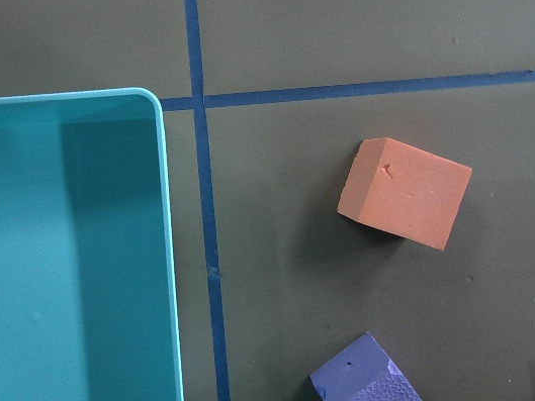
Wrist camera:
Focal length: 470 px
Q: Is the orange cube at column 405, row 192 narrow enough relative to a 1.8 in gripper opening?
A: nope
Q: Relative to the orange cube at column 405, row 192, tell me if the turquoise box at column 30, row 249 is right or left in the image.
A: left
